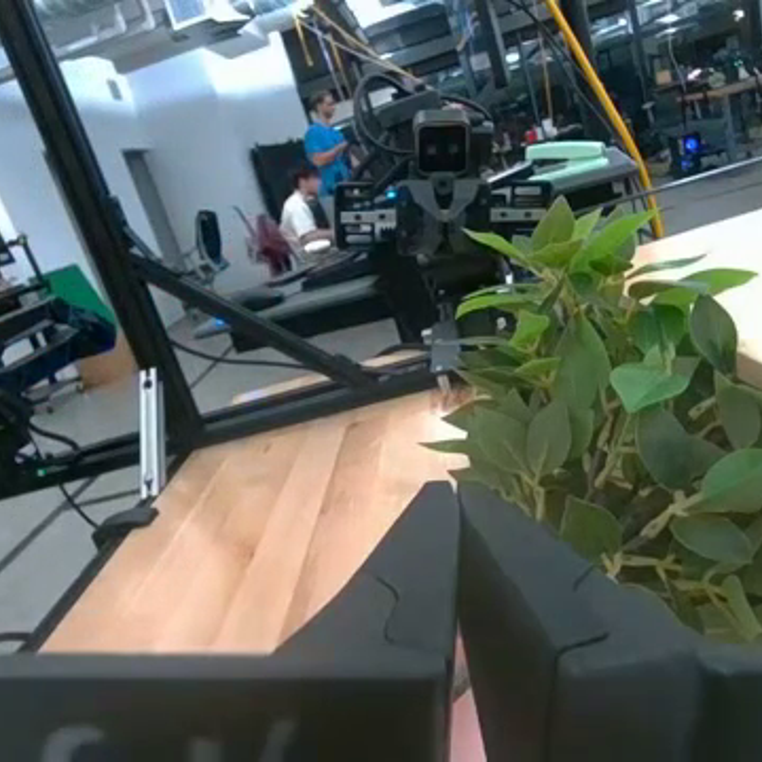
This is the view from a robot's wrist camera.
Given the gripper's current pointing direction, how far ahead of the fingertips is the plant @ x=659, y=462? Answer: Approximately 12.1 cm
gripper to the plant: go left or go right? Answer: Right
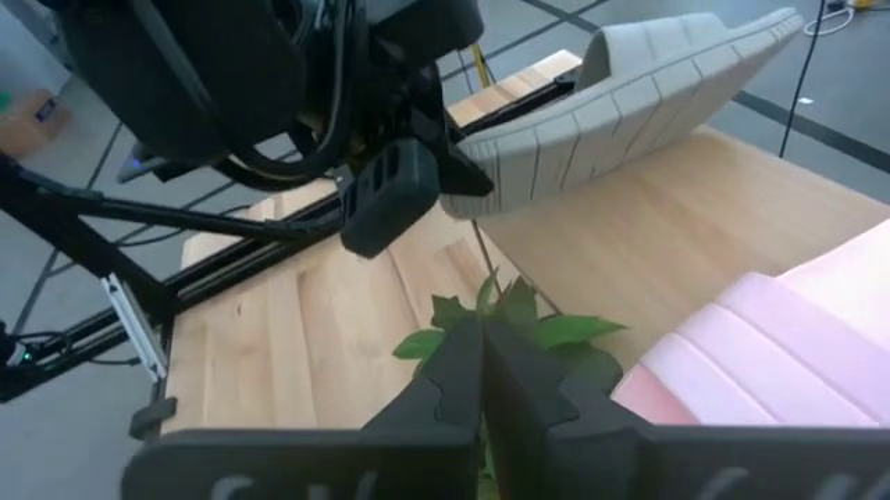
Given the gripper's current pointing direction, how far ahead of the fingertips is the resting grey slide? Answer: Approximately 20.3 cm
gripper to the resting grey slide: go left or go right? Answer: Right
